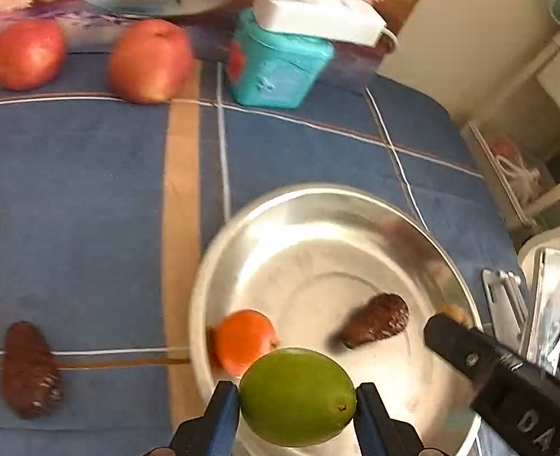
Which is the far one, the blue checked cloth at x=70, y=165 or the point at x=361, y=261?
point at x=361, y=261
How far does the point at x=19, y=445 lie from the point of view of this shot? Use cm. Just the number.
12.4
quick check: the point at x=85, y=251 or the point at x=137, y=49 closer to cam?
point at x=85, y=251
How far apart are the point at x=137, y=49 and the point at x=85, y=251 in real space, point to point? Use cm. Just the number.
16.3
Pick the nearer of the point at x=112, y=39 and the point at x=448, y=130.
point at x=112, y=39
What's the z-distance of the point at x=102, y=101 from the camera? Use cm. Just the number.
26.6
